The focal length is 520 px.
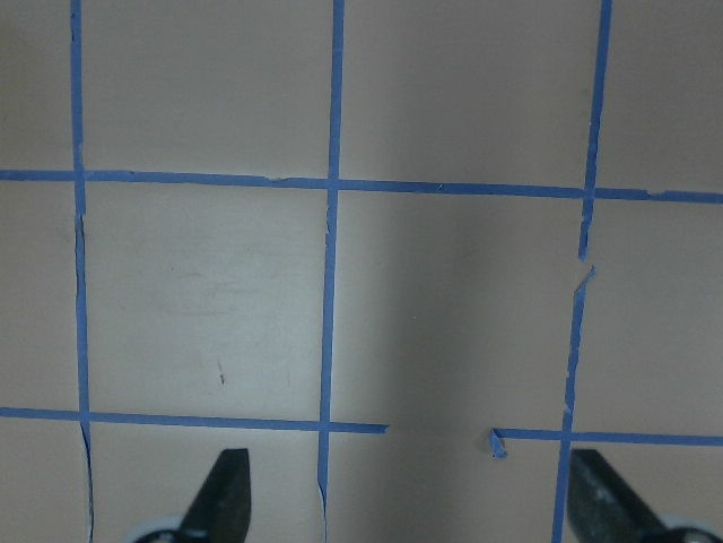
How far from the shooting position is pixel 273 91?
482 mm

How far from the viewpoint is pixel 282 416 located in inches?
20.52

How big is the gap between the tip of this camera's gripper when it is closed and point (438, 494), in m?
0.41

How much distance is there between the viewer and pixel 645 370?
1.676 feet

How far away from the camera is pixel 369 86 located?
18.92 inches

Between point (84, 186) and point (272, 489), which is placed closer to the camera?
point (84, 186)

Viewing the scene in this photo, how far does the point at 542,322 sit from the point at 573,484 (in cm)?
38.2

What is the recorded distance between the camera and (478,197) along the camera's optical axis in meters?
0.49

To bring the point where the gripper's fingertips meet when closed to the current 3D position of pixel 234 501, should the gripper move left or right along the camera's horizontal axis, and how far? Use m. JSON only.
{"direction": "left", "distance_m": 0.045}

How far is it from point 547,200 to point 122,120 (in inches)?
15.88

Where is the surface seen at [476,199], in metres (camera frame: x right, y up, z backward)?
(0.105, 0.069, -0.492)

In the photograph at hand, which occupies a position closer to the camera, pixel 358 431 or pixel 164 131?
pixel 164 131

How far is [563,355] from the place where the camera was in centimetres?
51.0

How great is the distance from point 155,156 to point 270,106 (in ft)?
0.39

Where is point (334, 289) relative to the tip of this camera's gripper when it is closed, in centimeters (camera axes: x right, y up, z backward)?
(-4.1, 4.3, -34.4)

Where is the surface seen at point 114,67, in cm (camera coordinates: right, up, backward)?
(-23.0, 19.0, -48.1)

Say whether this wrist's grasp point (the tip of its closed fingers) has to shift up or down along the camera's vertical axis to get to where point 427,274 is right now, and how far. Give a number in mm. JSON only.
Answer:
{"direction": "up", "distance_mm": 57}

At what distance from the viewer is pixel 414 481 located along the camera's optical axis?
0.53m

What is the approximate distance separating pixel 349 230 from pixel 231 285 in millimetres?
126

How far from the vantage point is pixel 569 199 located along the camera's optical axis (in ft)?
1.61

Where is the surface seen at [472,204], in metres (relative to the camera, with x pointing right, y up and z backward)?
(0.102, 0.065, -0.493)

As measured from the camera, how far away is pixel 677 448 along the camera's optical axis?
520mm

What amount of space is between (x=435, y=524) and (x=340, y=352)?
203mm

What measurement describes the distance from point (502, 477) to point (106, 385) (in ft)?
1.33
